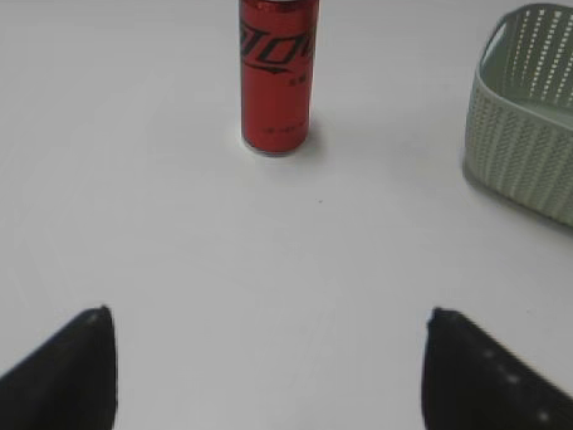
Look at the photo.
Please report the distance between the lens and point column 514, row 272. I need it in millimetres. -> 414 millimetres
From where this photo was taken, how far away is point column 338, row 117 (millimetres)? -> 517 millimetres
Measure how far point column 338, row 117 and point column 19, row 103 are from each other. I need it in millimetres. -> 282 millimetres
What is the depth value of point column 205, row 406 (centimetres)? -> 35.6 centimetres
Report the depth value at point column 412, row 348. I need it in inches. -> 14.9 inches
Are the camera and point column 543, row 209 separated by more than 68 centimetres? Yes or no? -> no
